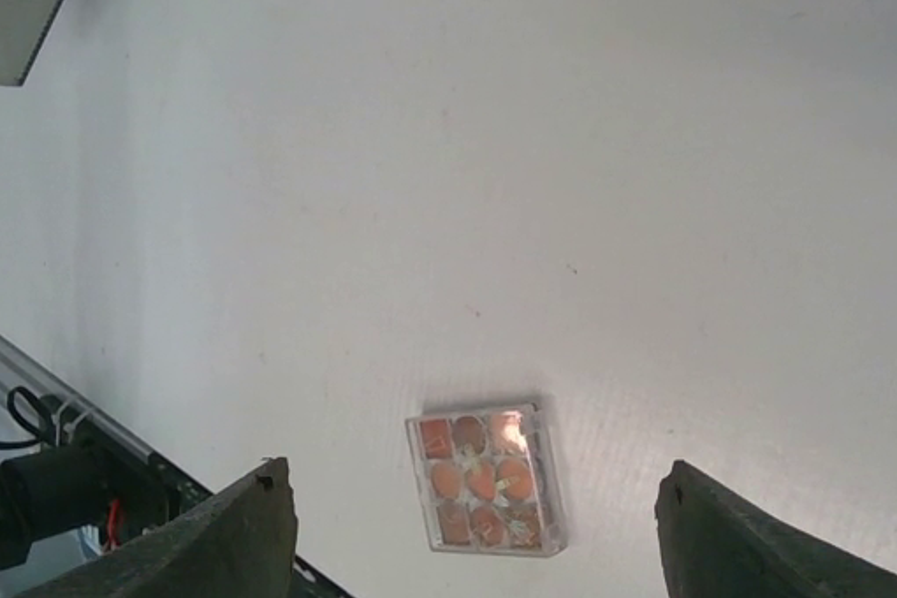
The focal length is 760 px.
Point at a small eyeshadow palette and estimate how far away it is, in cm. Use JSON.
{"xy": [481, 449], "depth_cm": 33.6}
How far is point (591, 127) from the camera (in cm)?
28.0
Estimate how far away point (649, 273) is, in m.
0.28
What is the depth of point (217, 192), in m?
0.43
